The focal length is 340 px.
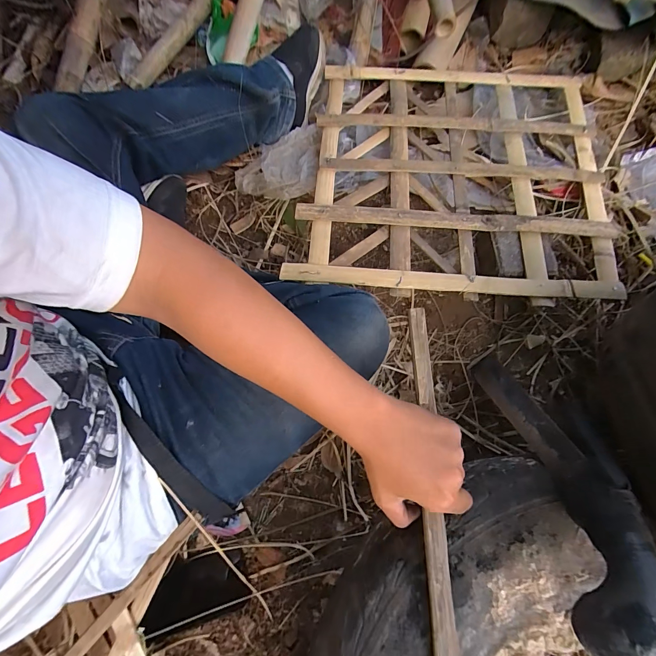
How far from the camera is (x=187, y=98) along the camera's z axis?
0.588 m

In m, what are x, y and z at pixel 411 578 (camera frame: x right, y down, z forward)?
(0.073, 0.219, 0.295)

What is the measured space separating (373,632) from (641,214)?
0.780 meters

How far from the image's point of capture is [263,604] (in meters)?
0.466

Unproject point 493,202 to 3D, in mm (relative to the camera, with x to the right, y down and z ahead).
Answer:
(329, -250, 674)

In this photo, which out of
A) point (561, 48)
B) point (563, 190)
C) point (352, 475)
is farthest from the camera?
point (561, 48)

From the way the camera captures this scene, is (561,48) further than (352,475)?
Yes

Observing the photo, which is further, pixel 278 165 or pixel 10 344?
pixel 278 165

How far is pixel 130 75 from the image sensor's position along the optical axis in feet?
2.337

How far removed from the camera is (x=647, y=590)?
0.214m

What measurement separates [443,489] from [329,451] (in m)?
0.258

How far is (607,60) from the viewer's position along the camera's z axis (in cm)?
80.6

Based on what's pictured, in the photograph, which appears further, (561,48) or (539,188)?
(561,48)

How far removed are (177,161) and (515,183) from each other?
613 mm

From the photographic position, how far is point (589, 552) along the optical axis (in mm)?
297

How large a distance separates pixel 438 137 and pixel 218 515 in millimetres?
797

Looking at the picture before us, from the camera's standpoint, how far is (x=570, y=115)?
767 mm

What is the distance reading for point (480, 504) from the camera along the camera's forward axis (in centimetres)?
31.8

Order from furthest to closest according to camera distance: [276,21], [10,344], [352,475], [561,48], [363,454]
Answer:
[561,48] > [276,21] > [352,475] > [363,454] > [10,344]

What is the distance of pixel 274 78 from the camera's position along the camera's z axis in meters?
0.682

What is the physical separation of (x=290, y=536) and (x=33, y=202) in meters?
0.487

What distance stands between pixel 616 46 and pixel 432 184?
2.047 ft

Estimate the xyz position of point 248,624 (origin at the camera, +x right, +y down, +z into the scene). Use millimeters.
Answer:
(-107, 400, 457)
